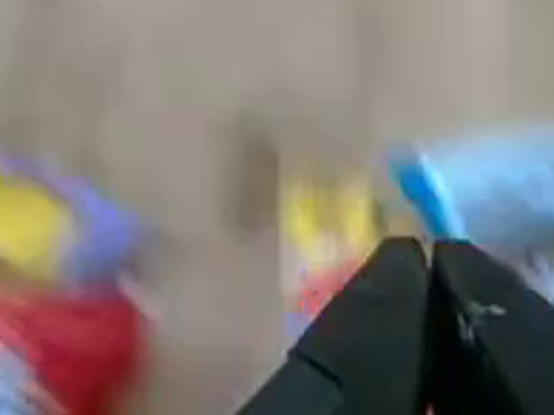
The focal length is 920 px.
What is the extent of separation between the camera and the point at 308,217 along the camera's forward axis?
0.265 m

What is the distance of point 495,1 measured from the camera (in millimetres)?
297

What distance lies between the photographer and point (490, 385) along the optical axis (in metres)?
0.076

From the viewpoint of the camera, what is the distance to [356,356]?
0.075 metres

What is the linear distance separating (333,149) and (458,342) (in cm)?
19.2

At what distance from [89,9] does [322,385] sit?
236 mm

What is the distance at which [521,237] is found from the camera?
0.830ft

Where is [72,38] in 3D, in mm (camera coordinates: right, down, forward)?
(-61, -52, 282)

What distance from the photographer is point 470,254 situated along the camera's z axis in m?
0.100

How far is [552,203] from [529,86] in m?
0.049

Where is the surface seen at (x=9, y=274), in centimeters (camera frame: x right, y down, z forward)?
(-6.7, 1.6, 24.0)

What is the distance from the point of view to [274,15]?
0.950ft

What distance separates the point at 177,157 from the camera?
26.9 cm

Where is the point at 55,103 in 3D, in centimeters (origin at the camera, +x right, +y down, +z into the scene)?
(-6.4, -3.1, 27.3)

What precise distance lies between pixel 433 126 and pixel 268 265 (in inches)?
2.65

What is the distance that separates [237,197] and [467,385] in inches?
7.31

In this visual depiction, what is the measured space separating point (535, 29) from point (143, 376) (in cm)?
16.4

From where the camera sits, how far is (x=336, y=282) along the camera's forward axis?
25.9cm
